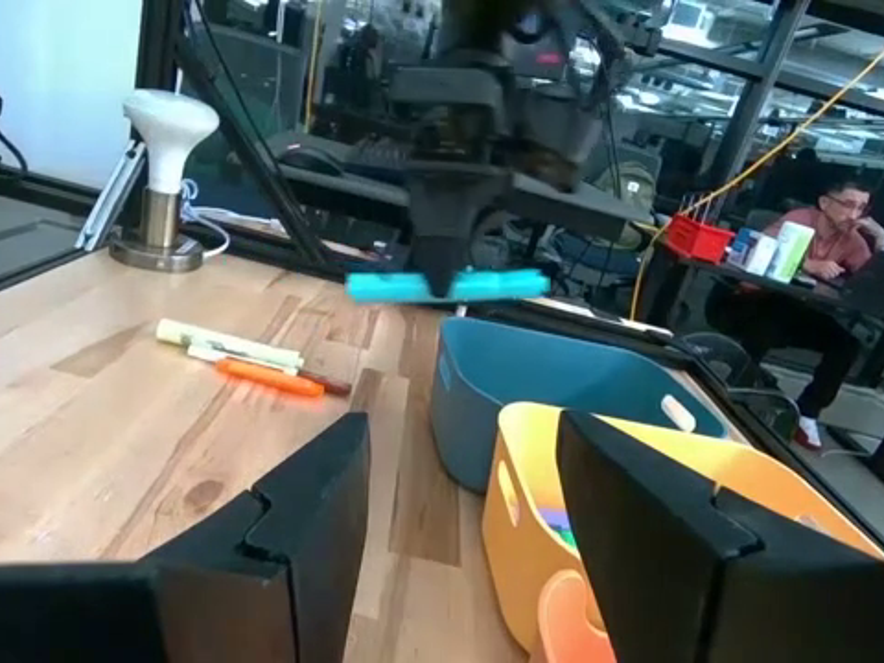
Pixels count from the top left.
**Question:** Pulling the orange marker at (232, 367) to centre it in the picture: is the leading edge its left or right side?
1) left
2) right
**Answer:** 2

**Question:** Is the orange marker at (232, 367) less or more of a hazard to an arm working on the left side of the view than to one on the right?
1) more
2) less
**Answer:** 1

